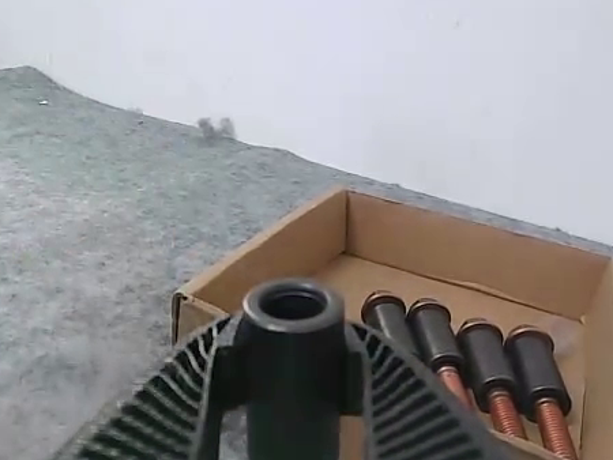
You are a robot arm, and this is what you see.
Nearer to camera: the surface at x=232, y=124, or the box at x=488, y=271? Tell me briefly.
the box at x=488, y=271
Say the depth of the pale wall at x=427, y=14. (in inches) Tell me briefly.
17.5 inches from the camera.
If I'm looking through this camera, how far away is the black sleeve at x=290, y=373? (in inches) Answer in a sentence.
It's roughly 4.3 inches from the lens.
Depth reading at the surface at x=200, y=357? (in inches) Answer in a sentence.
Its depth is about 4.3 inches.
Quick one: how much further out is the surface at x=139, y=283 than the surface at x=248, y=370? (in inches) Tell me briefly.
Roughly 8.0 inches.
